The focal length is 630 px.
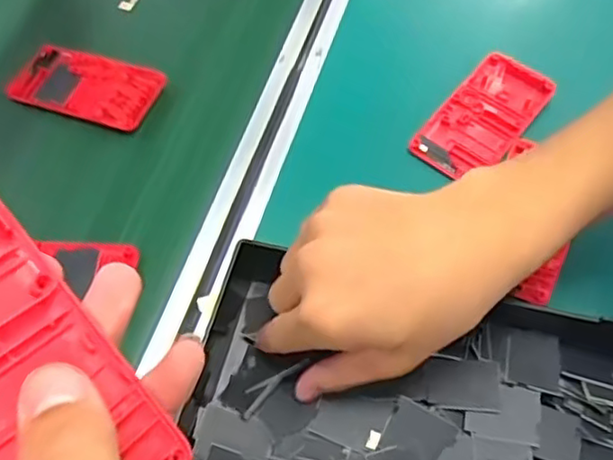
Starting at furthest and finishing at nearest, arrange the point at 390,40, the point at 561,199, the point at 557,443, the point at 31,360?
the point at 390,40, the point at 557,443, the point at 561,199, the point at 31,360

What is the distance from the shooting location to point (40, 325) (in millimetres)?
175

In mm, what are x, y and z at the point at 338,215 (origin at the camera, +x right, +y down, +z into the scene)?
(16, -7, 320)

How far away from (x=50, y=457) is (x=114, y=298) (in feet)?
0.170

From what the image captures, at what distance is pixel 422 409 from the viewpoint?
1.143 feet

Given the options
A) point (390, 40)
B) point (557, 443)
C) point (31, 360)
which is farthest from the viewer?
point (390, 40)

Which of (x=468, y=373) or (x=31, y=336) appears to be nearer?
(x=31, y=336)

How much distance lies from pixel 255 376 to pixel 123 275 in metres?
0.194

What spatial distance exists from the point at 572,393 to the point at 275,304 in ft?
0.585

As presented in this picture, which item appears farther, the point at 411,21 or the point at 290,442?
the point at 411,21

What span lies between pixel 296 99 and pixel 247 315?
0.227 m

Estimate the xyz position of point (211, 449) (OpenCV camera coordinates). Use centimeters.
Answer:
(-5.1, 11.9, 34.5)

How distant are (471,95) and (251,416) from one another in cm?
30.1

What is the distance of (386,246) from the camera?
30.0cm

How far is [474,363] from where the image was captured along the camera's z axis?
36.2 cm

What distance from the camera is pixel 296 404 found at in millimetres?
356

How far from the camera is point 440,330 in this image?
30.1cm

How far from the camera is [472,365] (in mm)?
362

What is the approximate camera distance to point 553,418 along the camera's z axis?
348 millimetres

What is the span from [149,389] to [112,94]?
0.383 meters

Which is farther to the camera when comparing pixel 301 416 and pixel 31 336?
pixel 301 416

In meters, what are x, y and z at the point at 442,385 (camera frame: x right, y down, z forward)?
(0.077, 0.088, 0.353)

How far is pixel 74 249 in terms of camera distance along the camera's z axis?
445mm
